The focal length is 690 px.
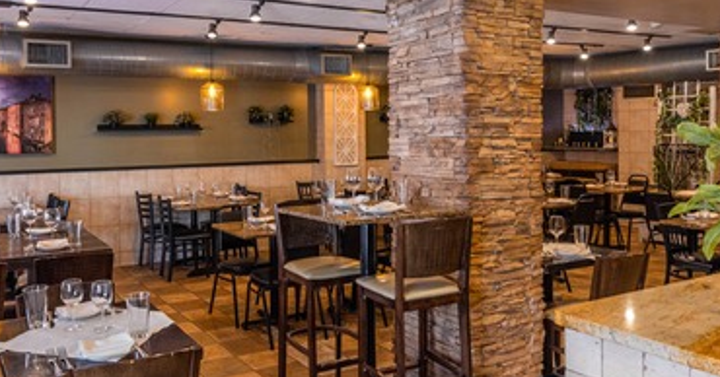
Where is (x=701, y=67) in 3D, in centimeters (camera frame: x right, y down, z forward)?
(434, -157, 892)

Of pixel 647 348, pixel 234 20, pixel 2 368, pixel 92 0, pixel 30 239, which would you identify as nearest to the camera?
pixel 647 348

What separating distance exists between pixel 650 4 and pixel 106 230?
6.50m

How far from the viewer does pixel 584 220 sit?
7.94 meters

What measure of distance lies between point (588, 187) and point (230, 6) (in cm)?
583

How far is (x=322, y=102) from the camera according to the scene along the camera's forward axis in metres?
10.1

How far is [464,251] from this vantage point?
360cm

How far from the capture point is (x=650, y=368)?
69.5 inches

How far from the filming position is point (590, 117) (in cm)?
1315

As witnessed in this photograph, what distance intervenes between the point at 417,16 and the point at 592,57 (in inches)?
273

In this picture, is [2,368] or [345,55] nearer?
[2,368]

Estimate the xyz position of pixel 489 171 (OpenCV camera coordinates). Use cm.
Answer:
(74, -10, 400)

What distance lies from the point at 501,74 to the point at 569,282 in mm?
3898

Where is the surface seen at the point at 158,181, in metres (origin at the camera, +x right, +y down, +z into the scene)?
(-2.59, -0.10, 8.80)

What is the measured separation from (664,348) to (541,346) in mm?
2729

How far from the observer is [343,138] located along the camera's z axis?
1038 cm

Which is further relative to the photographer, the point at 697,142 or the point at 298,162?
the point at 298,162

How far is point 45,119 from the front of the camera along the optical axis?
8.15 m

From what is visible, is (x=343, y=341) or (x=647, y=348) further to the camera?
(x=343, y=341)

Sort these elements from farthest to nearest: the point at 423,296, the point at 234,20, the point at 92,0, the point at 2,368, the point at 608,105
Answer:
the point at 608,105, the point at 234,20, the point at 92,0, the point at 423,296, the point at 2,368

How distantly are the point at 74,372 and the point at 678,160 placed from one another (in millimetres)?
11158

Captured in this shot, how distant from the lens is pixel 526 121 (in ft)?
13.7

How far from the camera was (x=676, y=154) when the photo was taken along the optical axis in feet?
37.9
